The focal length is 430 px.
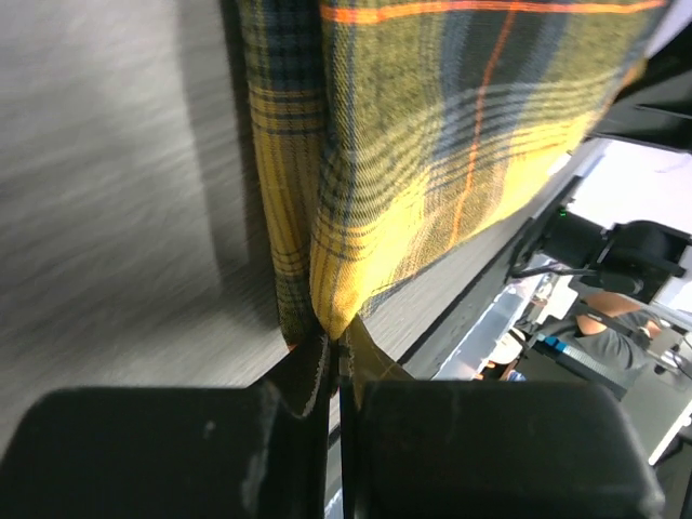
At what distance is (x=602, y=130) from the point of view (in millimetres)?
283

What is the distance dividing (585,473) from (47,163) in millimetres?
81

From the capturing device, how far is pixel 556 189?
1.688ft

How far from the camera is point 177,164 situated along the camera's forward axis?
3.39 inches

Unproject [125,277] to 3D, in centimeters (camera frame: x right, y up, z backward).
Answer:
(-4.7, -0.3, -9.0)

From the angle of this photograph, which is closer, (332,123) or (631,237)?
(332,123)

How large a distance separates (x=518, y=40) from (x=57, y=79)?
0.122 meters

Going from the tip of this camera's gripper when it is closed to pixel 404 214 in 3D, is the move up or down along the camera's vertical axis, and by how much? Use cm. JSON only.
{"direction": "up", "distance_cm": 3.4}

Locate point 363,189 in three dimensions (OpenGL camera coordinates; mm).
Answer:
(4, 18, -104)

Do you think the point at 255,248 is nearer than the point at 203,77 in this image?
No

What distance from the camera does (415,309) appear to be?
28.6 centimetres

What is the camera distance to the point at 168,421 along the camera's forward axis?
1.26 inches

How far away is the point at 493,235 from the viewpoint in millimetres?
363

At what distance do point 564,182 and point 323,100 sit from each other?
0.527 metres

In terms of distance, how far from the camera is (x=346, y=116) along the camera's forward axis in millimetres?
93

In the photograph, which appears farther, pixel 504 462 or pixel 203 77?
pixel 203 77

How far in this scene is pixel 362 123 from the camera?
0.097 m

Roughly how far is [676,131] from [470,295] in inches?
8.15

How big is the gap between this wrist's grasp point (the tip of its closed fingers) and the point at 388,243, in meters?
0.031

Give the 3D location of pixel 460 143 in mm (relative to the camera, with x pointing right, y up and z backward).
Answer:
(38, 40, -142)

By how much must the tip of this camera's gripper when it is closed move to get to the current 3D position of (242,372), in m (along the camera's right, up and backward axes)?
(-0.033, -0.021, 0.000)

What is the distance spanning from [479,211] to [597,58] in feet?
0.240

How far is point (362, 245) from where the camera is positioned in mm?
115

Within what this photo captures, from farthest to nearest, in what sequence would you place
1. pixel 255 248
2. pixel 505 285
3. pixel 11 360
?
pixel 505 285 > pixel 255 248 > pixel 11 360

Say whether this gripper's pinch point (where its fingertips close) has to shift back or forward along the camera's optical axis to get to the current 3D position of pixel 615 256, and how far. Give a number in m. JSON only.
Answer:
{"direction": "forward", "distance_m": 0.321}

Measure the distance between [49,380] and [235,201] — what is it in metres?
0.055

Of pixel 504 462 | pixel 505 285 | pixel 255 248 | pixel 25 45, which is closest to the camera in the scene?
pixel 504 462
